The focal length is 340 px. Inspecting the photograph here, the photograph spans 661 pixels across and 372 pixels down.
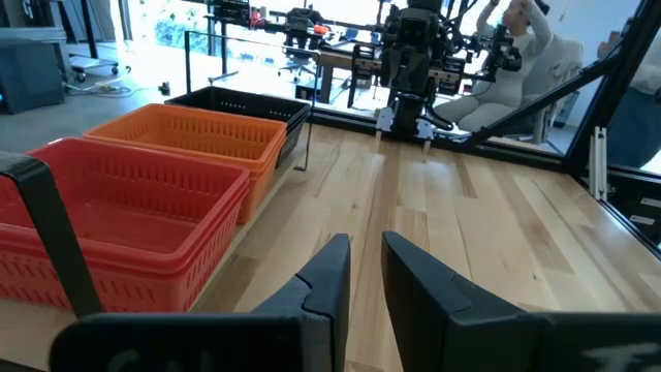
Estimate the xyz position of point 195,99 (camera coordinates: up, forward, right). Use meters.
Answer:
(0.120, 0.448, -0.185)

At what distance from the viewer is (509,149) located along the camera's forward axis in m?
0.779

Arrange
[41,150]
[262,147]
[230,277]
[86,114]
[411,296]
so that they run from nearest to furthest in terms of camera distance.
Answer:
[411,296]
[41,150]
[230,277]
[262,147]
[86,114]

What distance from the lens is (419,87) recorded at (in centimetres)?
54.1

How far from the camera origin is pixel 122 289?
18.4cm

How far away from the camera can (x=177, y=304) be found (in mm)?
190

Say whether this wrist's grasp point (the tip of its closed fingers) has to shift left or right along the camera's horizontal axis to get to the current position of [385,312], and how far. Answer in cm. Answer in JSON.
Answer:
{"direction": "right", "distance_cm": 4.1}

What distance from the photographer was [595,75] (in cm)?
64.1

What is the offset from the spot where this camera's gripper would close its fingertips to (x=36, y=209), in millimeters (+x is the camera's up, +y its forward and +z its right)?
(12, 0, -109)

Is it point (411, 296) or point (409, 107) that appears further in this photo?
point (409, 107)

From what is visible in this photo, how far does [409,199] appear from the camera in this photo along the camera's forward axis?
0.528 meters

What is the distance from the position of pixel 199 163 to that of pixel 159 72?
4752mm

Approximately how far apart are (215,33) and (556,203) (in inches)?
159.24

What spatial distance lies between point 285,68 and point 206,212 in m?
3.581

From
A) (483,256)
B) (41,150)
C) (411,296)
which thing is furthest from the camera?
(483,256)

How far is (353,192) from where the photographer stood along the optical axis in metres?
0.523

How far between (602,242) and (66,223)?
2.083 ft

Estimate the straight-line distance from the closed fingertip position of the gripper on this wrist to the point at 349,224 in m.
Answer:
0.337

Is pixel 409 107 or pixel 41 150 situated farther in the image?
pixel 409 107

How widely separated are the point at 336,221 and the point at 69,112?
153.87 inches

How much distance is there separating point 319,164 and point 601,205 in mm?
532

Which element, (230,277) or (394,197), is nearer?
(230,277)

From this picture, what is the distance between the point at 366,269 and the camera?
1.235 ft

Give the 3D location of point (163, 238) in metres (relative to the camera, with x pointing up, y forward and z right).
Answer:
(-0.041, 0.280, -0.143)

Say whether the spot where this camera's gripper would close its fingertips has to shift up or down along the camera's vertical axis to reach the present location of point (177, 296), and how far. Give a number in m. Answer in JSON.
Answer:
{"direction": "down", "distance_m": 0.041}

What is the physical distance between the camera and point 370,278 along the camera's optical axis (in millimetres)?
364

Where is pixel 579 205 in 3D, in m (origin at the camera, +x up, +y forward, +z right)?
(-0.030, 0.606, 0.451)
